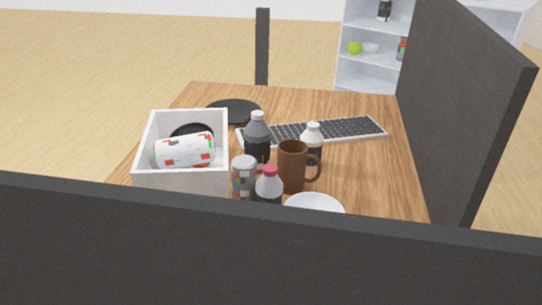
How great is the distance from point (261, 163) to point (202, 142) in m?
0.194

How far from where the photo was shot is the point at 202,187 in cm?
80.5

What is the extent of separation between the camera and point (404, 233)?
28.9 centimetres

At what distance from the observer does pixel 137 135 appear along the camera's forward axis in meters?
2.422

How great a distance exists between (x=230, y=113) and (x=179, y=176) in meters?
0.529

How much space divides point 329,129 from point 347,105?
0.766 ft

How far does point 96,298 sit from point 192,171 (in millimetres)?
411

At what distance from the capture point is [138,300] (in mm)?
378

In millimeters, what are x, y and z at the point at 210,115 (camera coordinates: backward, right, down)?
(-1039, -164, -100)

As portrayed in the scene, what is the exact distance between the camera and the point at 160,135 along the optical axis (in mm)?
1055

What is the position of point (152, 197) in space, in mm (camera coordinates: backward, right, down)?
(-314, -98, 37)

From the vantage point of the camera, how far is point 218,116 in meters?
1.045

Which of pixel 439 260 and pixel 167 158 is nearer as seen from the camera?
pixel 439 260

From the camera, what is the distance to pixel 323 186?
3.134 ft

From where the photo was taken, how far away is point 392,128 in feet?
4.029

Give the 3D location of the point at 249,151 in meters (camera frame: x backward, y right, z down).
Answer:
(-0.960, -0.054, -0.003)

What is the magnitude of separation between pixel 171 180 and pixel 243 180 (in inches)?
5.91

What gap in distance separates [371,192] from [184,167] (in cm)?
47.5

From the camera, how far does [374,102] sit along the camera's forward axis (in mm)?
1394
